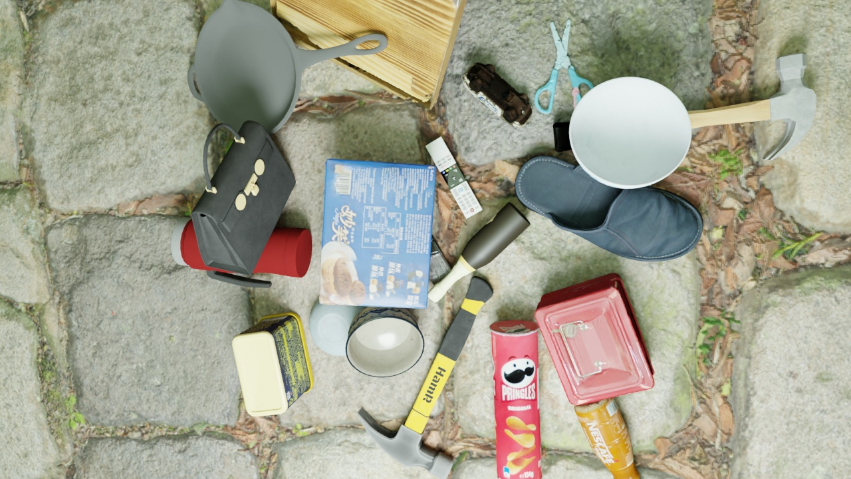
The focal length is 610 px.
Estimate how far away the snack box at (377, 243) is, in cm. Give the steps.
Endpoints: (376, 161), (376, 306)
Real size ≈ 20.8 cm
Apparent size = 306 - 161 = 145 px
Distance from the camera = focal length * real size / apparent size = 610 * 20.8 / 145 = 87.5 cm
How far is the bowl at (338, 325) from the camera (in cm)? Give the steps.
Endpoints: (349, 305), (331, 355)
Real size ≈ 8.3 cm
Apparent size = sqrt((349 - 331)^2 + (355 - 305)^2) = 53 px
Distance from the camera = focal length * real size / apparent size = 610 * 8.3 / 53 = 95.5 cm
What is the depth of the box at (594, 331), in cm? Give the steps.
Endpoints: (574, 285), (612, 398)
Real size ≈ 17.0 cm
Apparent size = sqrt((612 - 574)^2 + (398 - 285)^2) = 119 px
Distance from the camera = focal length * real size / apparent size = 610 * 17.0 / 119 = 87.1 cm
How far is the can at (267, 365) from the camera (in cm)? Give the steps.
Endpoints: (263, 317), (283, 413)
Real size ≈ 15.3 cm
Apparent size = sqrt((283 - 263)^2 + (413 - 317)^2) = 98 px
Distance from the camera = focal length * real size / apparent size = 610 * 15.3 / 98 = 95.2 cm
